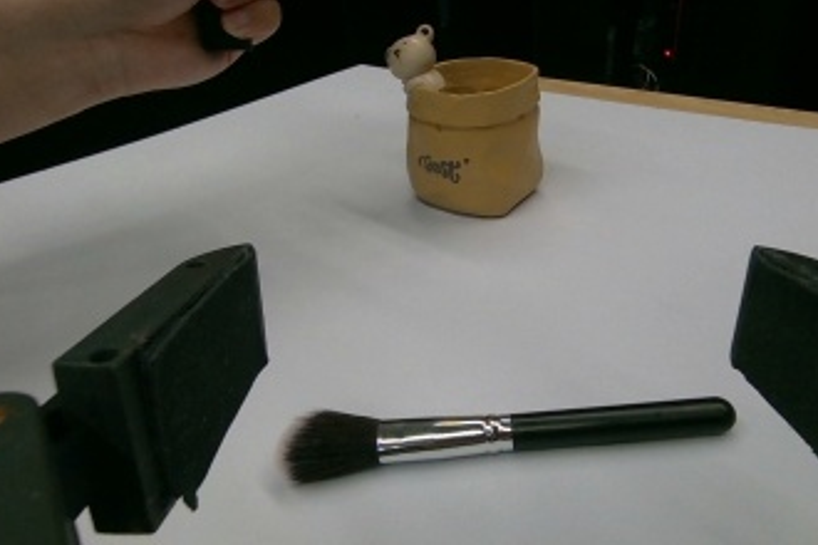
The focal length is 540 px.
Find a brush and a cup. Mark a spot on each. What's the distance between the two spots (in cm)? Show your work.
Brush: at (509, 432), depth: about 17.9 cm
Cup: at (477, 137), depth: about 29.6 cm
Gap in the image plane: about 12.2 cm
Depth gap = 29.6 - 17.9 = 11.7 cm
Total distance = sqrt(gap in the image plane^2 + depth gap^2) = sqrt(12.2^2 + 11.7^2) = 16.9 cm
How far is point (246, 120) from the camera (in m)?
0.539
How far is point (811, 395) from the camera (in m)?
0.079
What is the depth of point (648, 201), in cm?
32.0
